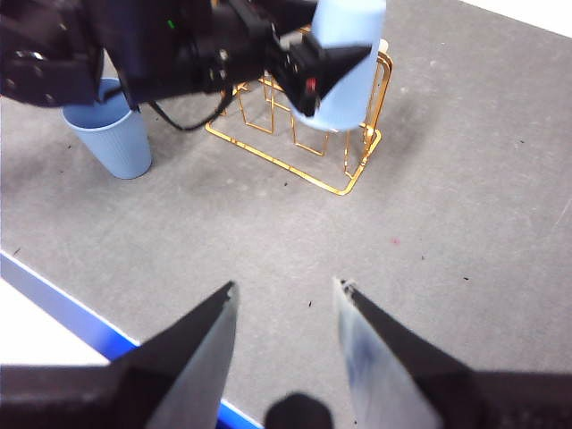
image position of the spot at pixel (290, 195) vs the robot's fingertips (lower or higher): higher
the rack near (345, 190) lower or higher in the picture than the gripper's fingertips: higher
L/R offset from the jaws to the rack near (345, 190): 69 millimeters right
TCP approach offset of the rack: 381 millimeters
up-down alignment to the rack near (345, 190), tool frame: 89 millimeters down
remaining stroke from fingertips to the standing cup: 329 millimeters
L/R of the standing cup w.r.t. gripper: left
